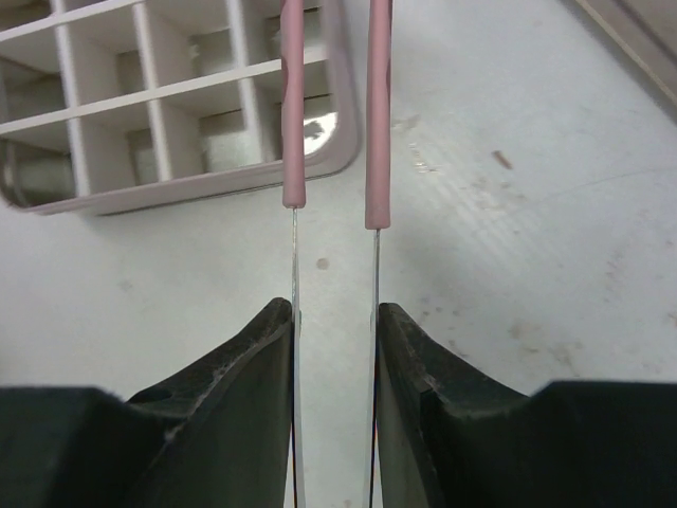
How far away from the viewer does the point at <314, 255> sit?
25.9 cm
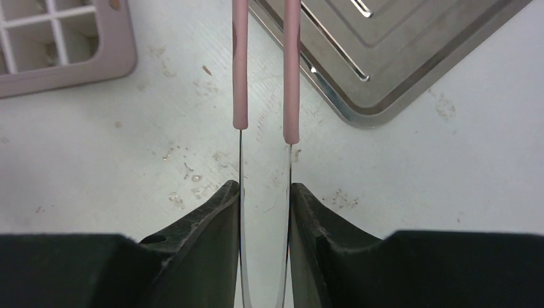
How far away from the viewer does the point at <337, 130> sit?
28.7 cm
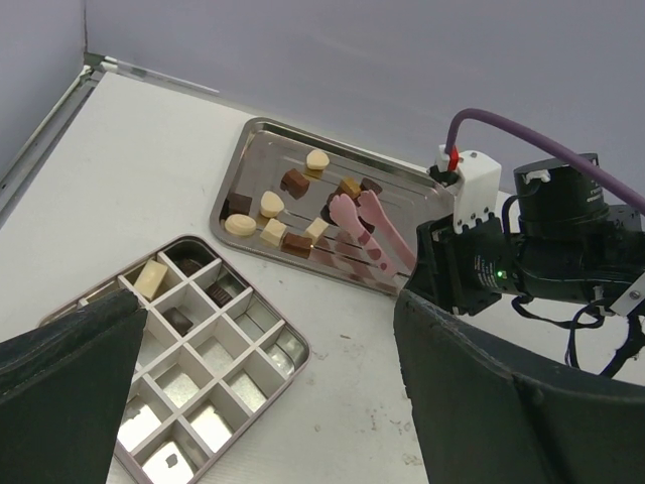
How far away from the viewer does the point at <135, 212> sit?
50.2 cm
